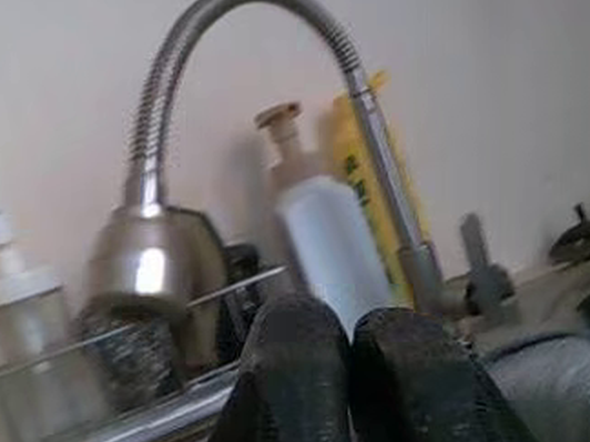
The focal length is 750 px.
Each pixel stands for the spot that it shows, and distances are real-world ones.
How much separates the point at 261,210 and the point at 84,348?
17.9 centimetres

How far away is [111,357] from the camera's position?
1.545 feet

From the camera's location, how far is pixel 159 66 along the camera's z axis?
36.3 centimetres

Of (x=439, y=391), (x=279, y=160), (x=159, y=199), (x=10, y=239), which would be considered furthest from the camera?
(x=279, y=160)

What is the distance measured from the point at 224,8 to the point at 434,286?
0.221m

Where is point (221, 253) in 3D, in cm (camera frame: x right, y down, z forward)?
(-4.7, 2.1, 47.5)

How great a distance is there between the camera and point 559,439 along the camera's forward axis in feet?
1.150

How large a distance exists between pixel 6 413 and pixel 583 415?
349 millimetres

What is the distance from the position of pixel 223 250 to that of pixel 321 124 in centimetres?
17.6

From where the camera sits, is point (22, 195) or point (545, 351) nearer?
point (545, 351)

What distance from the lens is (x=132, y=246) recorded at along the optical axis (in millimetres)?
298

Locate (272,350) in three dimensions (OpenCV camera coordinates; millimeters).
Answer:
(-3, 14, 80)

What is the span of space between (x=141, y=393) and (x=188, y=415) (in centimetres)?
3.6

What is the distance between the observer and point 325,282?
1.711 feet

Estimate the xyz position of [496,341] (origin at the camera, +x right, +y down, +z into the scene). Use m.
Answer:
(0.123, 0.074, 0.452)

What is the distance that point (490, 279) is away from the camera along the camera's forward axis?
1.529 feet

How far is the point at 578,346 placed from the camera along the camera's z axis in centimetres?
39.5

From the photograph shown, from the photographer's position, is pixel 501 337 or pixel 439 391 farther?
pixel 501 337

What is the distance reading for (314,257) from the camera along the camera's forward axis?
52.4 cm

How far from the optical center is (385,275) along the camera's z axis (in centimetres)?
53.0

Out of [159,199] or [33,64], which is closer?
[159,199]

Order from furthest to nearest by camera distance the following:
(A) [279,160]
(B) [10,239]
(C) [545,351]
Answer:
(A) [279,160], (B) [10,239], (C) [545,351]

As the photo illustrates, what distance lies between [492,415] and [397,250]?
0.437 m
